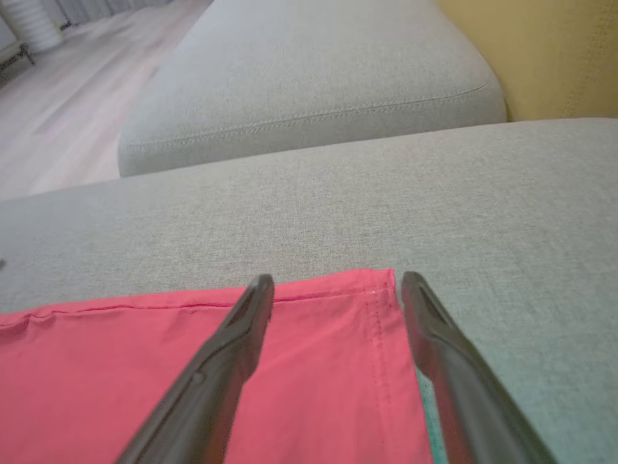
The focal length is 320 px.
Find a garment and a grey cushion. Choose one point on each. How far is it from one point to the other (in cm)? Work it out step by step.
Garment: at (47, 381), depth ≈ 15.1 cm
Grey cushion: at (290, 75), depth ≈ 41.9 cm
Offset in the image plane ≈ 31.6 cm
Depth offset = 41.9 − 15.1 = 26.8 cm
Total distance = √(offset in the image plane² + depth offset²) = √(31.6² + 26.8²) = 41.4 cm
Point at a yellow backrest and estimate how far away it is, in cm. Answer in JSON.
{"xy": [613, 58], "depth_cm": 30.5}
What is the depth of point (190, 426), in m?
0.059
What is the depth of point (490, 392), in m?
0.064
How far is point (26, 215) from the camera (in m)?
0.265
